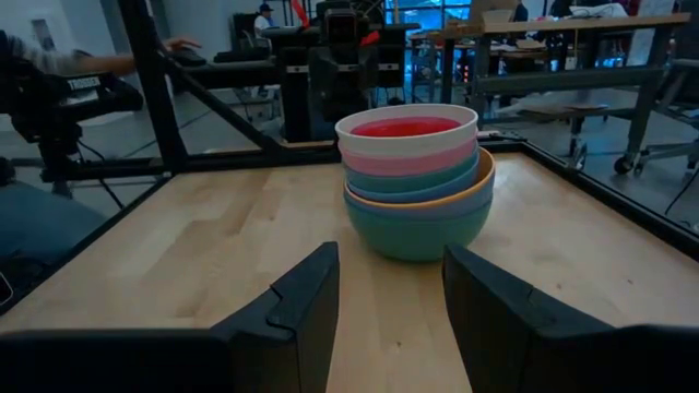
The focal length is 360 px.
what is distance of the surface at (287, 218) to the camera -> 0.510 m.
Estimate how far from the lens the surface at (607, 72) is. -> 2.278 m.
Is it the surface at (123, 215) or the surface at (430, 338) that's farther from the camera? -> The surface at (123, 215).
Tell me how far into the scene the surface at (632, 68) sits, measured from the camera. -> 2.324 m.
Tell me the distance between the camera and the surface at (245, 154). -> 0.760 m.
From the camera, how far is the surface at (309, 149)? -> 0.775 m.
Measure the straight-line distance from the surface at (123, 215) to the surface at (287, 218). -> 0.267 m.
